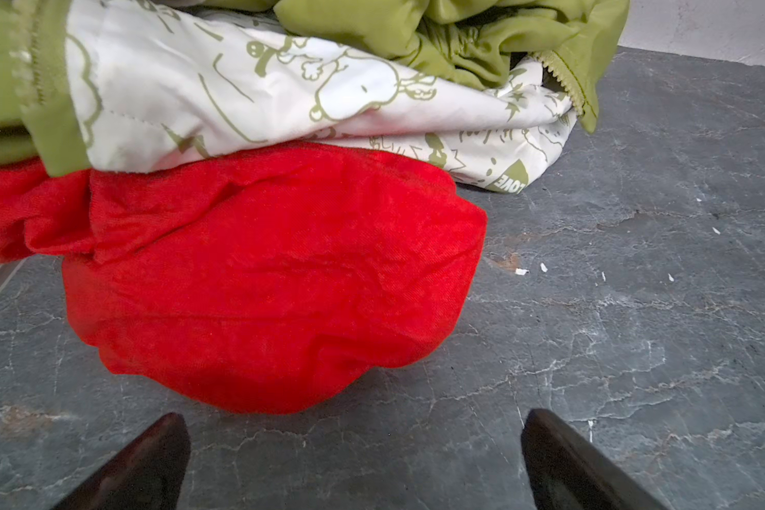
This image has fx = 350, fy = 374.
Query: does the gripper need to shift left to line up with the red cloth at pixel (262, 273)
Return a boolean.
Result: true
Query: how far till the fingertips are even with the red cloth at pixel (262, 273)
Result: That'd be 36 millimeters.
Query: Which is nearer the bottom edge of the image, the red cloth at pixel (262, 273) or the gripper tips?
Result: The gripper tips are closer to the bottom edge than the red cloth at pixel (262, 273).
